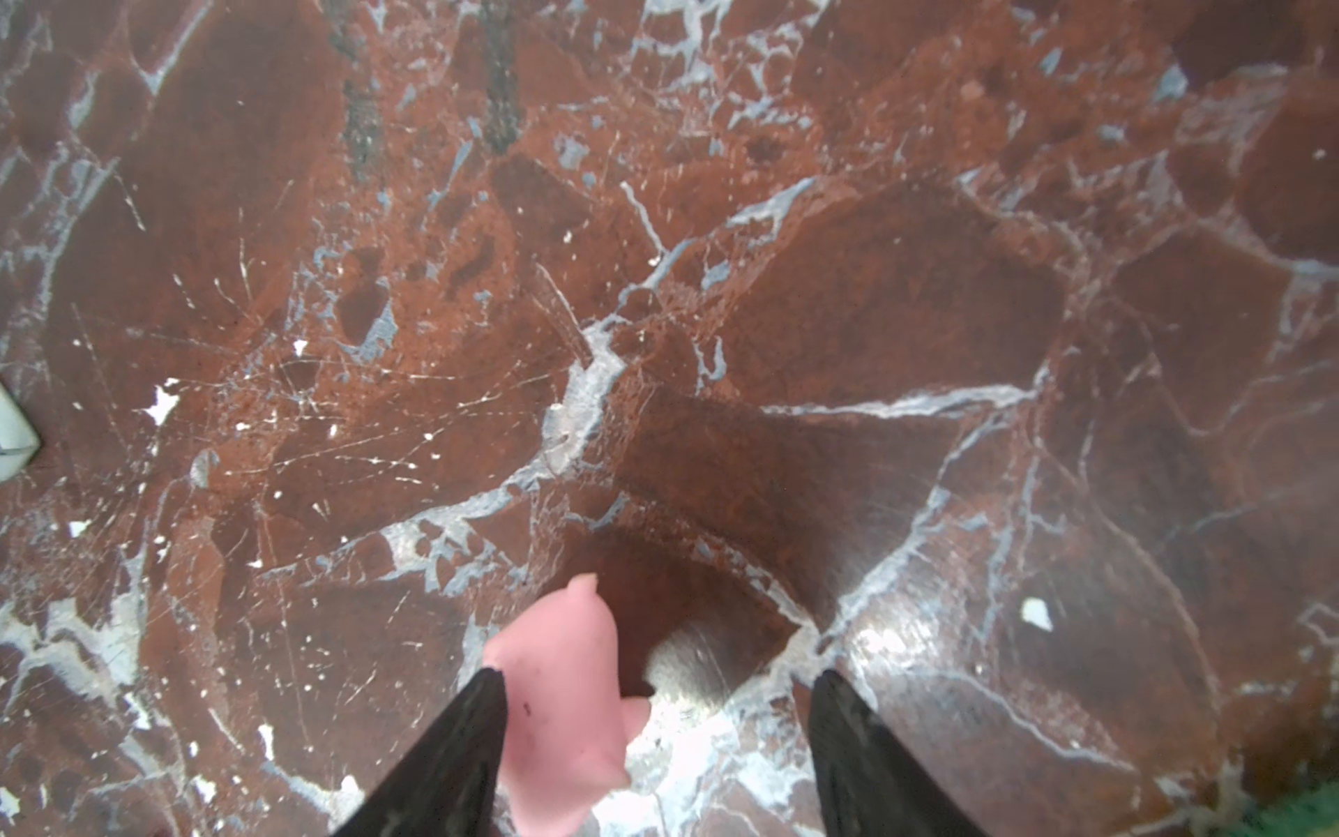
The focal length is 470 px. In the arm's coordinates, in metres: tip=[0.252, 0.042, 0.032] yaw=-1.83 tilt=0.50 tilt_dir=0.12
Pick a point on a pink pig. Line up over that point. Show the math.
Pink pig: at (566, 695)
Going straight down, the gripper lands at: (666, 634)
Error right in the image ~ -0.019 m
Error up in the image ~ -0.006 m
Image right, in the arm's axes = (cos(yaw), sin(yaw)) = (cos(-1.83), sin(-1.83)) = (-0.256, -0.967)
Image up, in the arm's axes = (-sin(yaw), cos(yaw)) = (0.967, -0.256)
Move = error right * image right + error up * image up = -0.019 * (-0.256, -0.967) + (-0.006) * (0.967, -0.256) = (-0.001, 0.020) m
New position = tip + move = (0.252, 0.042) + (-0.001, 0.020) = (0.251, 0.062) m
Distance to move = sqrt((-0.001)**2 + 0.020**2) = 0.02002 m
Already lined up (within 0.02 m)? 0.02002 >= 0.02, so no
